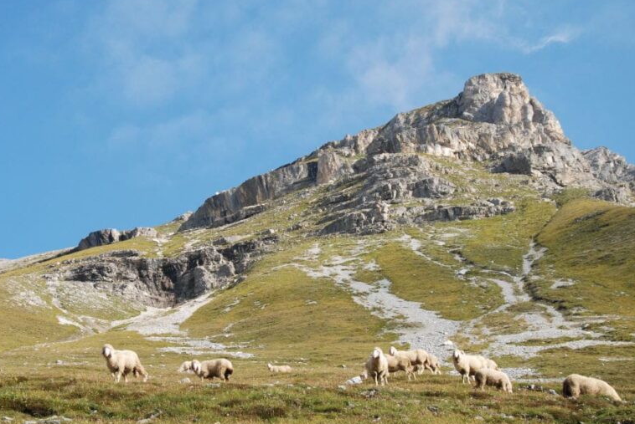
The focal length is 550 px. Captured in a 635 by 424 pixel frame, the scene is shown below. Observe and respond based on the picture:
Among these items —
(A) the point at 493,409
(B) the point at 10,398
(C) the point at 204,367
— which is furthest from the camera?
(C) the point at 204,367

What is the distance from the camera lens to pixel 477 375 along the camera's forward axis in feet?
111

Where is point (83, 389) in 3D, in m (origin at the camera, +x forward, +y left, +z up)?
(24.43, 10.72, -8.14)

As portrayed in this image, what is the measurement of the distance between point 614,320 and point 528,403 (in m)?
60.6

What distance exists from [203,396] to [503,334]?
66451mm

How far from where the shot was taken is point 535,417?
2381 cm

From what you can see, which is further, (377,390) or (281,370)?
(281,370)

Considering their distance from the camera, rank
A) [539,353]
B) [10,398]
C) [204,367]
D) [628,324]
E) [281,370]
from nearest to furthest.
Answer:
[10,398] → [204,367] → [281,370] → [539,353] → [628,324]

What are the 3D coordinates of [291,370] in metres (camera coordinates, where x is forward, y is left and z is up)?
(47.45, 2.32, -13.75)

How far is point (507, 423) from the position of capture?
22625mm

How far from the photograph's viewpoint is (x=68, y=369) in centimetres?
4820

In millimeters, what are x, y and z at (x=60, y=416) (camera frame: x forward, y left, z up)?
(20028, 9679, -7717)

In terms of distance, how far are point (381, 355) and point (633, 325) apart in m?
53.8

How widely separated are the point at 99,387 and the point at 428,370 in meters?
28.5

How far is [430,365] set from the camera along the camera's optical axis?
4525 centimetres

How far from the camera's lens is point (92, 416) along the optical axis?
20604 mm

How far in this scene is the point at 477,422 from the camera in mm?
22212

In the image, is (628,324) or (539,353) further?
(628,324)

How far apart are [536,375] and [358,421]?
30.6 m

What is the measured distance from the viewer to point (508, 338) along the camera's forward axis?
77075 mm

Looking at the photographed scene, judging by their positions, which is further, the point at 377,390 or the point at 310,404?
the point at 377,390

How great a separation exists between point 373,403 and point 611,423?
9.16 metres

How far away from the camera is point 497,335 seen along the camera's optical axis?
8055cm
